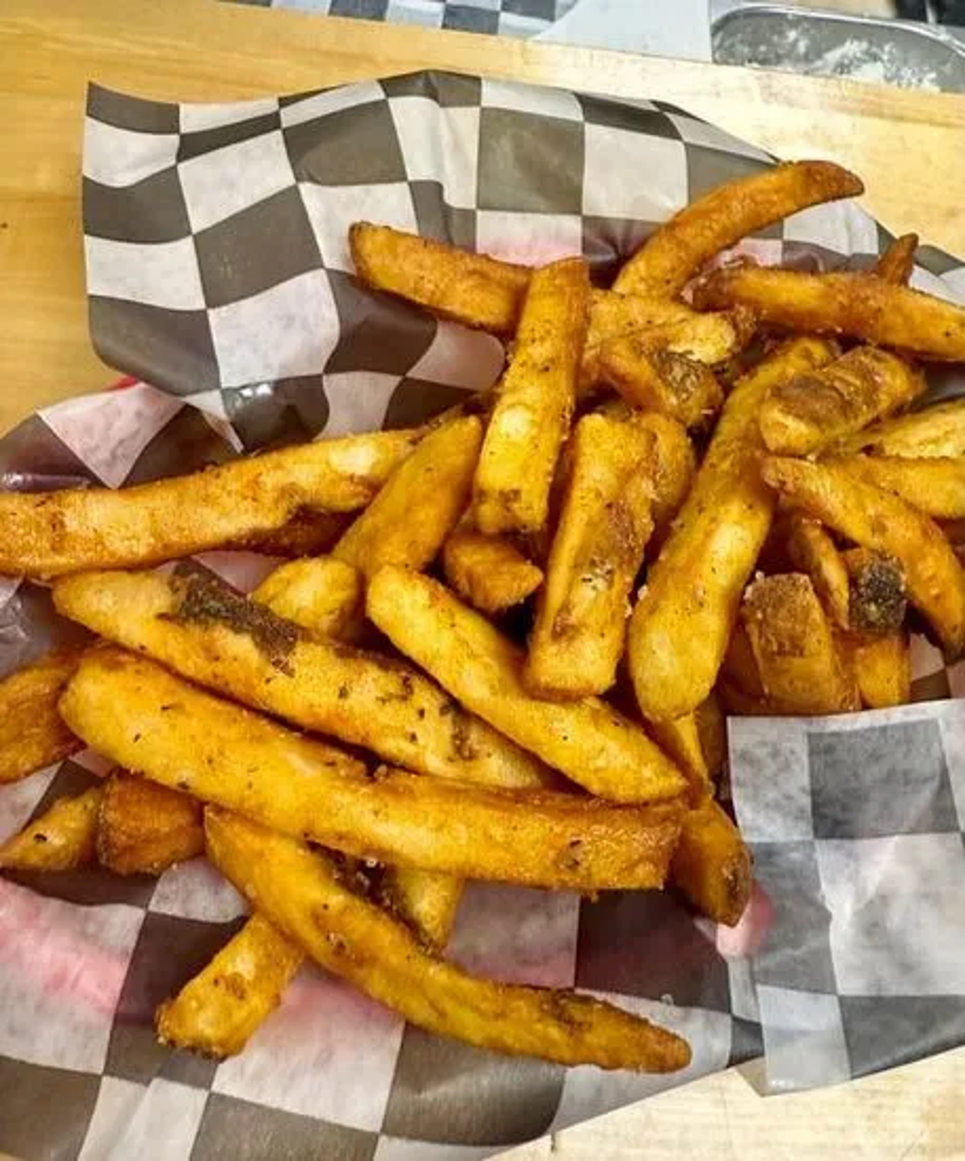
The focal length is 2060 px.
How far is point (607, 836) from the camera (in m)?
0.361
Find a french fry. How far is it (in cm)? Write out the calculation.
Location: (357, 801)
Opposite edges: (62, 703), (666, 872)
Size in the image = √((666 − 62)² + (872 − 703)²) = 627 px
Physical size ≈ 11.0 cm
Depth = focal length × physical size / size in the image = 2060 × 11.0 / 627 = 36.1 cm
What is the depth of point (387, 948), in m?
0.357
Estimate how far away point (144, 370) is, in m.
0.435
